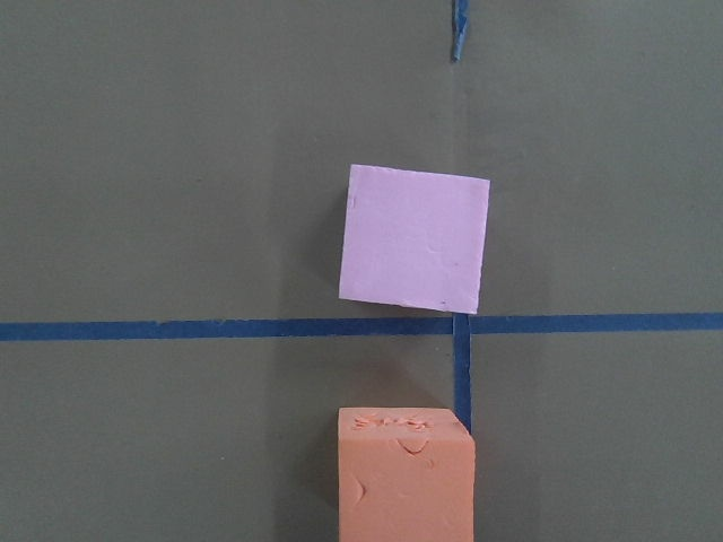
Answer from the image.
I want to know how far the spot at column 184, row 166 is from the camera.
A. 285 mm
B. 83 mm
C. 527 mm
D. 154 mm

A.

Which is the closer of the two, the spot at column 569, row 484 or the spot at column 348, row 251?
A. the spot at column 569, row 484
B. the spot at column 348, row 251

B.

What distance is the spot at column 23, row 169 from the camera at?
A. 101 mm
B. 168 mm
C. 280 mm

C.

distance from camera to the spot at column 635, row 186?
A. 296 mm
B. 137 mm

A.

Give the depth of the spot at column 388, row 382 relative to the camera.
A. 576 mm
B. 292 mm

B.

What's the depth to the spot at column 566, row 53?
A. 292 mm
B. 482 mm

A.

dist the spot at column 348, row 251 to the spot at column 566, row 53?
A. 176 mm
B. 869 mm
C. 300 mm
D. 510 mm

A.

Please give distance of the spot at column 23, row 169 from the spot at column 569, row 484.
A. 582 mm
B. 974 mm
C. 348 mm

C.

